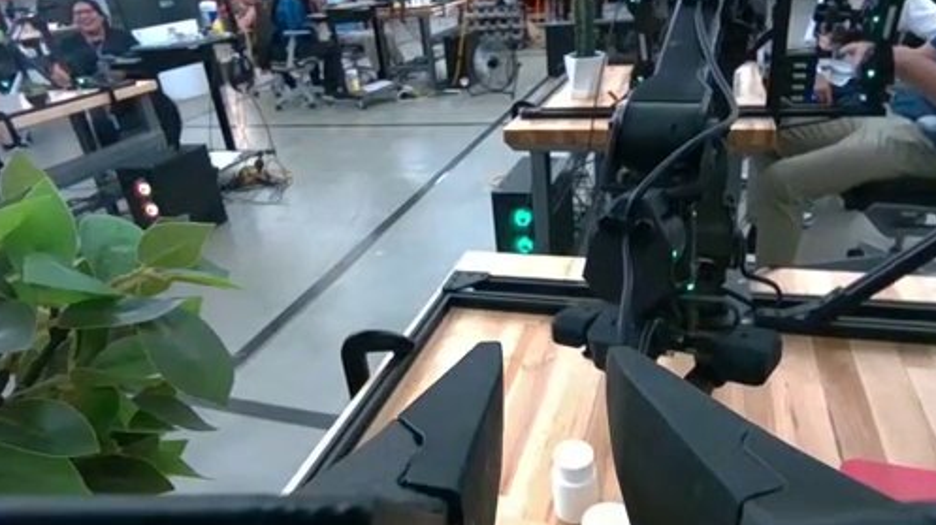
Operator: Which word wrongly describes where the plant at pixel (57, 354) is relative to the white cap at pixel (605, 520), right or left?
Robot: right
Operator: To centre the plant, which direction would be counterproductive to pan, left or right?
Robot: right
